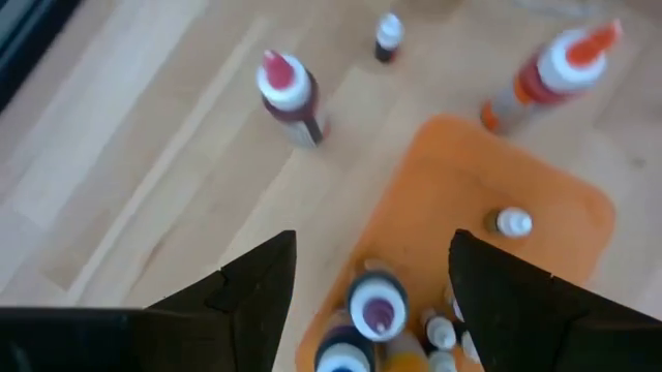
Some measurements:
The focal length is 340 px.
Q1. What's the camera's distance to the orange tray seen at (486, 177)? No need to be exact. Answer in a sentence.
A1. The orange tray seen at (486, 177) sits about 269 millimetres away.

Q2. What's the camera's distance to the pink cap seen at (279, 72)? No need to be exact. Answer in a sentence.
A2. The pink cap seen at (279, 72) sits about 176 millimetres away.

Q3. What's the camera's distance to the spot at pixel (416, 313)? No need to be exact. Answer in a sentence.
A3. The spot at pixel (416, 313) sits about 260 millimetres away.

